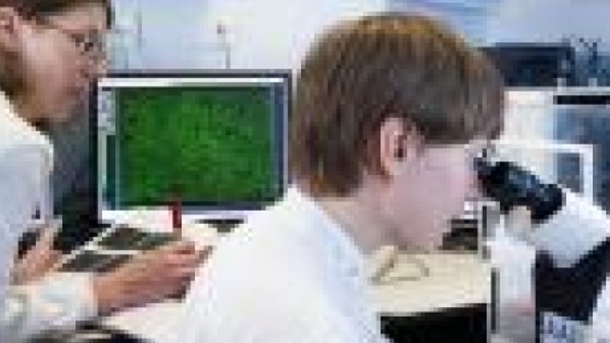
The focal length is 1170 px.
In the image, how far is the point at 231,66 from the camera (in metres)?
3.32

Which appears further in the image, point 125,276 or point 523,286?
point 125,276

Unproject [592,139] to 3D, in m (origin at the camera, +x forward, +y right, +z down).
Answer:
(1.62, 0.40, -0.05)

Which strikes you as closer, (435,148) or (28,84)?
(435,148)

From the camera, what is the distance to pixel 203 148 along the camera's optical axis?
285 cm

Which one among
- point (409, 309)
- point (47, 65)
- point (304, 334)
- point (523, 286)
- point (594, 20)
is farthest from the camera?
point (594, 20)

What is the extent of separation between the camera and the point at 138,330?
1.87m

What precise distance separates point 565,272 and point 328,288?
1.31 feet

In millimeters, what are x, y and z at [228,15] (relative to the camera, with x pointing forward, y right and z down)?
(3309, -211, -438)

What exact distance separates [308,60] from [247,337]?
290 millimetres

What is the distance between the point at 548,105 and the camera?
1782mm

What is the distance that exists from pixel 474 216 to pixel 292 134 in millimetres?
1475

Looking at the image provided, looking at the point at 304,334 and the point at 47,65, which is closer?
the point at 304,334

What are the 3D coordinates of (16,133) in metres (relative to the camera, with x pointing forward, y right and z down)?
(1.64, -0.39, -0.05)

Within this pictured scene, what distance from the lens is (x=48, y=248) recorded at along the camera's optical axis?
7.55 feet

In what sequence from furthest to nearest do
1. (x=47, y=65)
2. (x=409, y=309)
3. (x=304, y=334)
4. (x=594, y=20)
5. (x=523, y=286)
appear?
(x=594, y=20) > (x=409, y=309) > (x=47, y=65) > (x=523, y=286) > (x=304, y=334)

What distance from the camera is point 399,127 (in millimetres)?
1113

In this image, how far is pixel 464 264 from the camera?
2.55 meters

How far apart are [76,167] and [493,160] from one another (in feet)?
5.64

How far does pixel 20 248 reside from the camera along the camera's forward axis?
2.33 meters

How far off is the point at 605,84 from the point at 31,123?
149cm

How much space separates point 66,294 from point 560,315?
869mm

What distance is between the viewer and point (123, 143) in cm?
283
